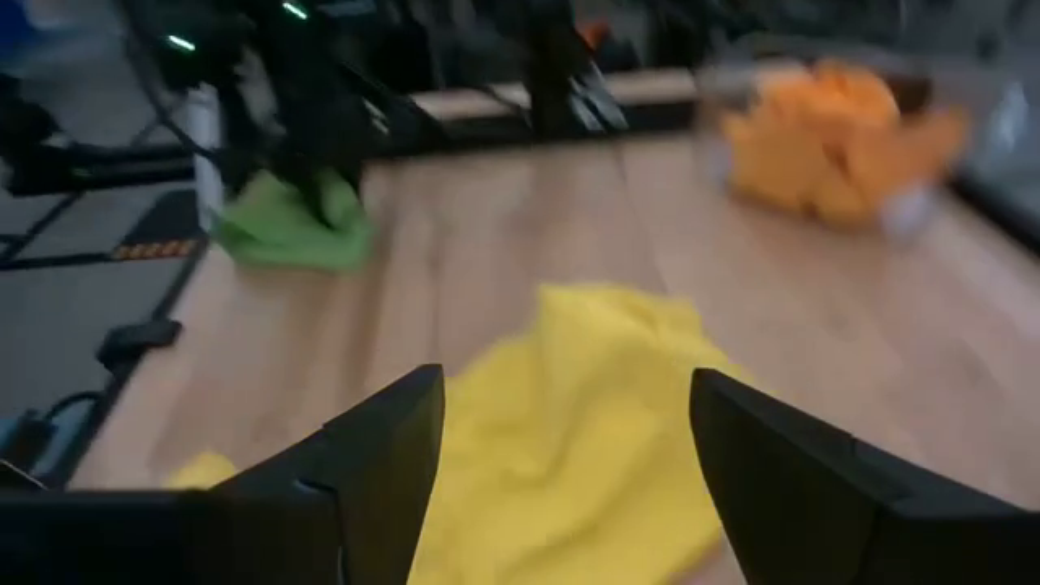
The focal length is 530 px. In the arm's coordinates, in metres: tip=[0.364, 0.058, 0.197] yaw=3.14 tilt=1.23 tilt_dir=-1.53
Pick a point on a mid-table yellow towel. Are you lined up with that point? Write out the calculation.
Mid-table yellow towel: at (569, 408)
Going straight down, the gripper lands: below the image
Offset right in the image ~ -0.004 m
Offset up in the image ~ 0.110 m
Image right, in the arm's axes = (cos(yaw), sin(yaw)) = (cos(3.14), sin(3.14)) = (-1.000, 0.002)
Image up, in the arm's axes = (-sin(yaw), cos(yaw)) = (-0.002, -1.000)
Move = offset right * image right + offset up * image up = -0.004 * (-1.000, 0.002) + 0.110 * (-0.002, -1.000) = (0.004, -0.110) m
New position = tip + move = (0.364, 0.058) + (0.004, -0.110) = (0.368, -0.052) m
Distance to move = sqrt(0.004**2 + (-0.110)**2) = 0.110 m
Lined up (within 0.02 m)? 0.110 >= 0.02, so no
